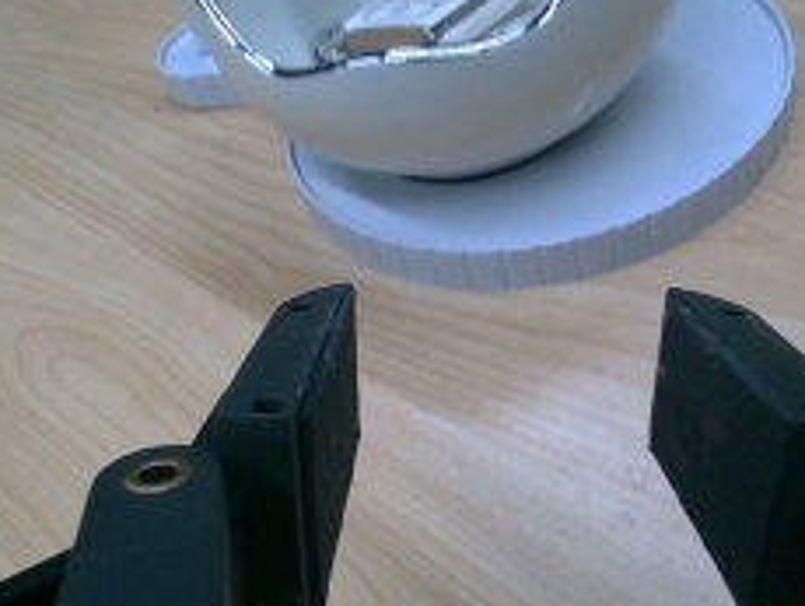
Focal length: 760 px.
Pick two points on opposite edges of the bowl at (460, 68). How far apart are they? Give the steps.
Physical span ~ 11.4 cm
Edge pixels: (201, 40), (652, 40)
Apparent span = 652 - 201 = 451 px
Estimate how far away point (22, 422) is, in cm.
22.5
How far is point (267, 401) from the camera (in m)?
0.078
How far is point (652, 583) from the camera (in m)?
0.155
